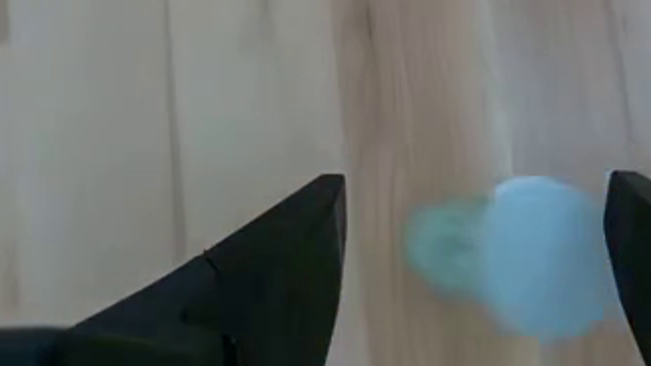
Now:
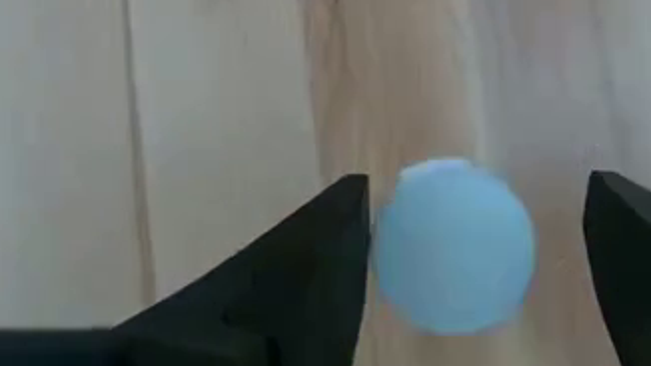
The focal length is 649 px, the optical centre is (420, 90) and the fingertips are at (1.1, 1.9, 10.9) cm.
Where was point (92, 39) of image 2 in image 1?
[136, 71]
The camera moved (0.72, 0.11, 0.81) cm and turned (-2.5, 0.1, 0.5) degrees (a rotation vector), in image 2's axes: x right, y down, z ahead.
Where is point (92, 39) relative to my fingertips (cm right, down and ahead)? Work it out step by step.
Same point in image 1: (136, 71)
Lens distortion: small
Corrected for the turn = (136, 71) rotated by (2.5, -0.1, -0.5) degrees = (134, 45)
Shift in x = 134 - 92 = 42 px
Pixels from centre = 134 - 420 = -286 px
Depth = (focal length * move right - pixels from centre * move ahead) / shift = (649 * 0.72 - (-286) * 0.81) / 42 = (467.28 - (-231.66)) / 42 = 698.94 / 42 = 16.6 cm
Right of the camera = (x - centre x) * depth / focal length = (92 - 420) * 16.6 / 649 = -8.4 cm
Down from the camera = (y - centre y) * depth / focal length = (39 - 90) * 16.6 / 649 = -1.3 cm
From the fingertips = (right, down, depth) - fingertips = (-8.4, -1.3, 16.6) - (1.1, 1.9, 10.9) = (-9.5, -3.2, 5.7) cm
Between the fingers? no
